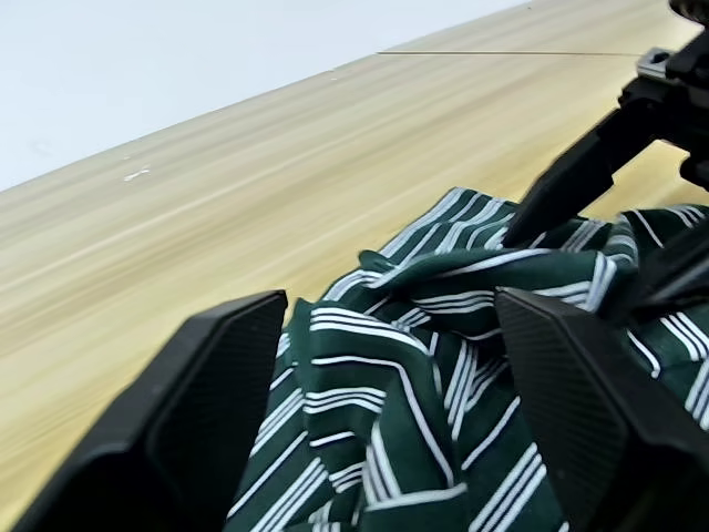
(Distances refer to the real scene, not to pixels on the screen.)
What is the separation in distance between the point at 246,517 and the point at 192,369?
111mm

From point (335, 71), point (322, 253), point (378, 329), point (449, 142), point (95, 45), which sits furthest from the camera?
point (335, 71)

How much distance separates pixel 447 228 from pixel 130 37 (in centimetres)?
56.8

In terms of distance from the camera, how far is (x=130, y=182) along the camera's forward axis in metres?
0.44

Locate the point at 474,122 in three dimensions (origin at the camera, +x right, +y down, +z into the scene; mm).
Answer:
(121, -178, 371)

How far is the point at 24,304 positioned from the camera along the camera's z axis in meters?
0.29

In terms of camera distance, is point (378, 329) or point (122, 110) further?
point (122, 110)

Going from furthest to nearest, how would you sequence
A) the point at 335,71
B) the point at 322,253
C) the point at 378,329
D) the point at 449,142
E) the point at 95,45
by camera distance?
1. the point at 335,71
2. the point at 95,45
3. the point at 449,142
4. the point at 322,253
5. the point at 378,329

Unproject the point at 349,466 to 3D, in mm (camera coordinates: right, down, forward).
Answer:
(-6, 74, 137)

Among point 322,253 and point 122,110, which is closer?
point 322,253

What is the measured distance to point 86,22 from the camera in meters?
0.45

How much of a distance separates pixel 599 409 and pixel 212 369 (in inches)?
2.65

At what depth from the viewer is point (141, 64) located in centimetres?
50.3

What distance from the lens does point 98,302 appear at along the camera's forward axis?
10.62 inches

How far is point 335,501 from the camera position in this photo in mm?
131

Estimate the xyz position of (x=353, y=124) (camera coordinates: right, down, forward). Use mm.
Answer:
(-15, -209, 439)

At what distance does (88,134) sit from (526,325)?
69.0 centimetres

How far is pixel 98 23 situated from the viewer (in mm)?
455

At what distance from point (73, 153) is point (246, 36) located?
0.34 m

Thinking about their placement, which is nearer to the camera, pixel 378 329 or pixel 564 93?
pixel 378 329

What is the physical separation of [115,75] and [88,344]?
0.47 meters

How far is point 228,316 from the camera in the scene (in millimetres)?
70

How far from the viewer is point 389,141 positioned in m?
0.38
